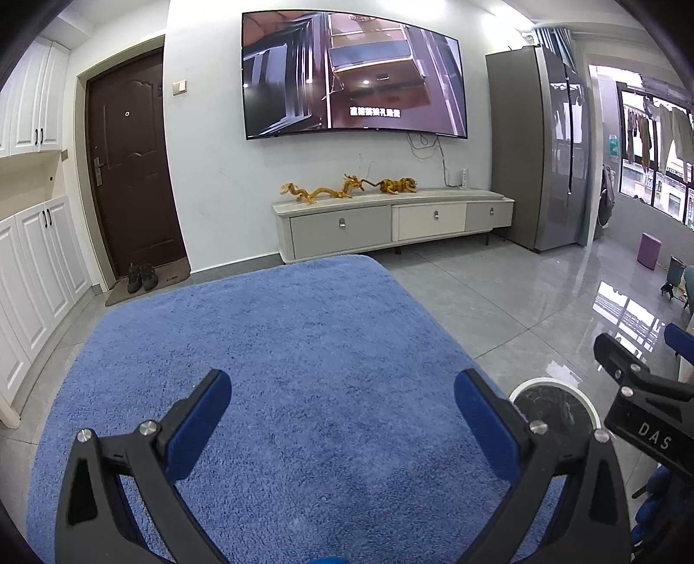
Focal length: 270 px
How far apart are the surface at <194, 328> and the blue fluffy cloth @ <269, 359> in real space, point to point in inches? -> 5.7
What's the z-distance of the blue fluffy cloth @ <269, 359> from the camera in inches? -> 11.3
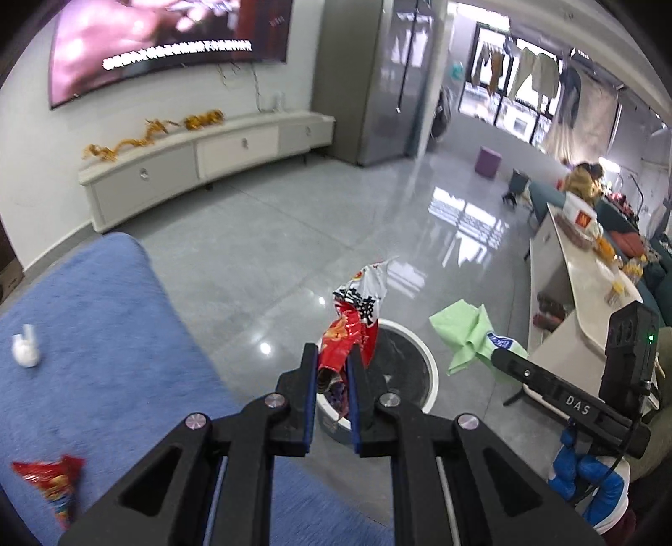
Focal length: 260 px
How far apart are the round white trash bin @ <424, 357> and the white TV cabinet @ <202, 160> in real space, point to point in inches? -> 54.8
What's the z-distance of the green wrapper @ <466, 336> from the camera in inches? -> 7.6
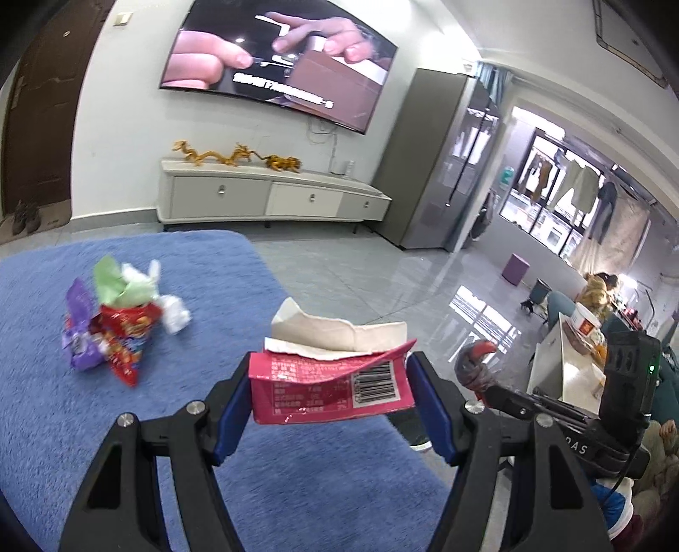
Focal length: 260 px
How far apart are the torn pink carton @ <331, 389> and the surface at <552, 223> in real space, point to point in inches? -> 175.9
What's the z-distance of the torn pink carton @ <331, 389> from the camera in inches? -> 4.2
